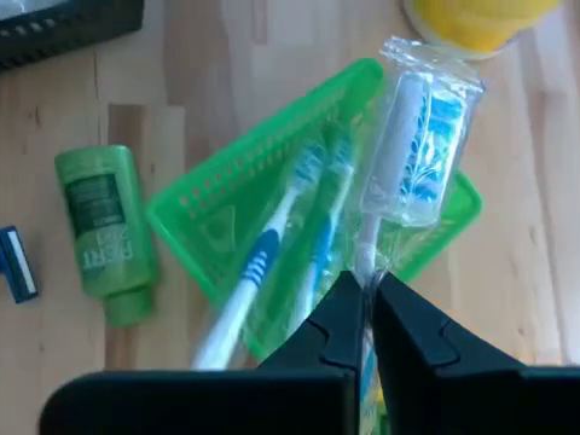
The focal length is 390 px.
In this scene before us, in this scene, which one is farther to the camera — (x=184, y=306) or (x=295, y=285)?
(x=184, y=306)

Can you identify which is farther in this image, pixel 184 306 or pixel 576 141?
pixel 576 141

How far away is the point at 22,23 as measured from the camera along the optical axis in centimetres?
20.1

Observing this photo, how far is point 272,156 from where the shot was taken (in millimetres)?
233

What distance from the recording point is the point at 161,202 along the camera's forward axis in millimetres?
190

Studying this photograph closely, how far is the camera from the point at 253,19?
0.894ft

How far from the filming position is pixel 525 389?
33 millimetres

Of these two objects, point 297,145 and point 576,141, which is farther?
point 576,141

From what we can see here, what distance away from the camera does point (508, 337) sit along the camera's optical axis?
0.883 ft

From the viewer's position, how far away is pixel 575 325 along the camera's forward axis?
280 millimetres

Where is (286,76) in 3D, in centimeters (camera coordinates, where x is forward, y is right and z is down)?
(27.0, -0.1, -9.7)

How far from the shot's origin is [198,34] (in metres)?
0.264

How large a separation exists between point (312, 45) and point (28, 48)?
16.9cm

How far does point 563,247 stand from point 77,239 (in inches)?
13.23

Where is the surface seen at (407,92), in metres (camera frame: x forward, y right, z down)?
(0.118, 0.036, -0.039)

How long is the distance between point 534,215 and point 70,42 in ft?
1.110

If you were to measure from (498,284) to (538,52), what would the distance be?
0.671ft

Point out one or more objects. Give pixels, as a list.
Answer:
- clear-wrapped toothbrush (411, 133)
